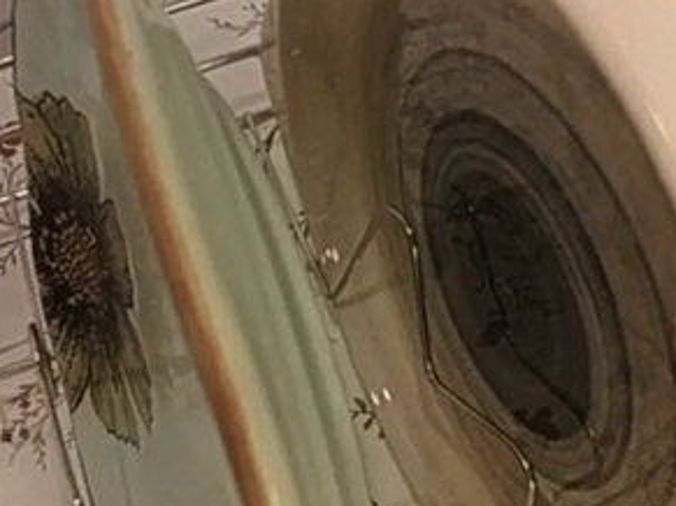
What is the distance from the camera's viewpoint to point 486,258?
16.9cm

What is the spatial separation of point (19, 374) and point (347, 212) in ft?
0.440

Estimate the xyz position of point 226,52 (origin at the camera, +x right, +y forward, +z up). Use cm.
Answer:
(-4.6, 31.9, 8.3)

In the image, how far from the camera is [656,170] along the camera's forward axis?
0.077m

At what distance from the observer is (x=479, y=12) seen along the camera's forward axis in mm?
131

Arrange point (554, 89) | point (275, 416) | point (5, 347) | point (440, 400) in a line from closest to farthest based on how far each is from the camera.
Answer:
point (275, 416) → point (554, 89) → point (440, 400) → point (5, 347)

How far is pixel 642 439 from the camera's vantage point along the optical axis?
0.130m

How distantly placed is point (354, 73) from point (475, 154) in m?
0.043

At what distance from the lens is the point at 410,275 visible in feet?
0.676

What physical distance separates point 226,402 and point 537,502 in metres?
0.137

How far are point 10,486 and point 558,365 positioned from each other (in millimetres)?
188

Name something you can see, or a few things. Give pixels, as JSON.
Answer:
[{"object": "pale green plate", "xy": [187, 305]}]

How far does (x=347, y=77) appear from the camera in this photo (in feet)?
0.618

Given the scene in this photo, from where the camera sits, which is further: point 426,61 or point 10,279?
point 10,279

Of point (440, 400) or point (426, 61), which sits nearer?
point (426, 61)

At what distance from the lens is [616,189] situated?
0.115 meters

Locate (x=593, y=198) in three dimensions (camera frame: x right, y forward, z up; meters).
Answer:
(0.041, 0.122, 0.008)

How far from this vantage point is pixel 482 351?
7.31 inches
